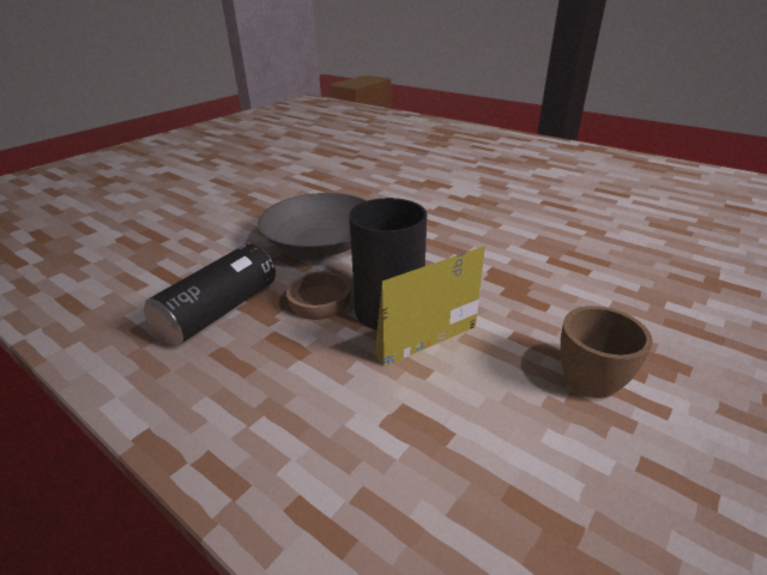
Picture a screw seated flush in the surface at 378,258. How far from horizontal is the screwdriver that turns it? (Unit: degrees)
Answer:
0
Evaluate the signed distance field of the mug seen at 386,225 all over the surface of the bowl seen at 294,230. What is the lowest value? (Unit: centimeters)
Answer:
3
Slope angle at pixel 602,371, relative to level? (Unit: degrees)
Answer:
84
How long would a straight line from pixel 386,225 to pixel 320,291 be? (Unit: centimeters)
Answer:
11
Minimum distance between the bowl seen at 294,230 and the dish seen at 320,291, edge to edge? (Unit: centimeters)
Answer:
3
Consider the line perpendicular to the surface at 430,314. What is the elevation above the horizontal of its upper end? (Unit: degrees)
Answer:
0
